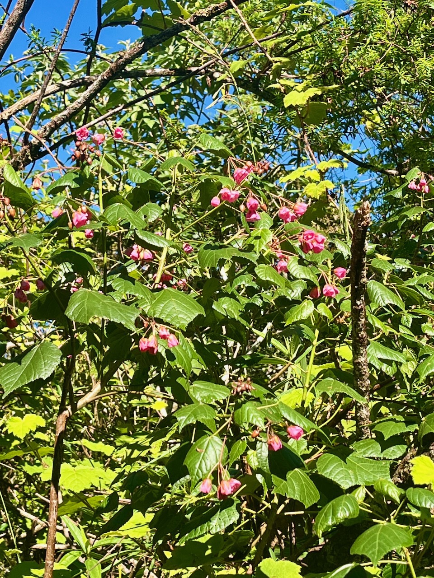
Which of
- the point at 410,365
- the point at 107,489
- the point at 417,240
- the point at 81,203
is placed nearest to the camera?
the point at 81,203

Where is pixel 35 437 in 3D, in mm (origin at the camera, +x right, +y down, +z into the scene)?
(-850, 699, 2672)

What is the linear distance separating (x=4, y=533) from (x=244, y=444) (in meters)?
2.03

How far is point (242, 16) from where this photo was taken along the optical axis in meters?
2.19

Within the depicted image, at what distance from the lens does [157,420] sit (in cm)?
293

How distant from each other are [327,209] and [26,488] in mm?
2085

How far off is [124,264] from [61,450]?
0.48m

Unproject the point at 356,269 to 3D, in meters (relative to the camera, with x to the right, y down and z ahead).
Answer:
(0.30, -0.04, 1.24)

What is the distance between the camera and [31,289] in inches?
87.7

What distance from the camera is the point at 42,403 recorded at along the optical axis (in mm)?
2629

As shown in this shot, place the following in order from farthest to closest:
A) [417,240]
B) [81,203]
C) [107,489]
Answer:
1. [107,489]
2. [417,240]
3. [81,203]

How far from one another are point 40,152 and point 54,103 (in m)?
1.72

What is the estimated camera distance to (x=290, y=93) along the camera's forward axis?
201 cm

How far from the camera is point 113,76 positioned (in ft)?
6.97

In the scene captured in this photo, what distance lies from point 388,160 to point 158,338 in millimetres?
1824

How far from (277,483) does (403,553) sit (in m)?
0.31

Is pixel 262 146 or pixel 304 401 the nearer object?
pixel 304 401

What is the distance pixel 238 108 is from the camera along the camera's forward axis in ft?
9.00

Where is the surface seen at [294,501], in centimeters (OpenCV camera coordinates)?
(21, 59, 159)

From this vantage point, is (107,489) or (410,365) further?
(107,489)

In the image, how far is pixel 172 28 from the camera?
217 centimetres

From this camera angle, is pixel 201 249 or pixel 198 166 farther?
pixel 198 166

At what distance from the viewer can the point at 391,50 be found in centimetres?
215
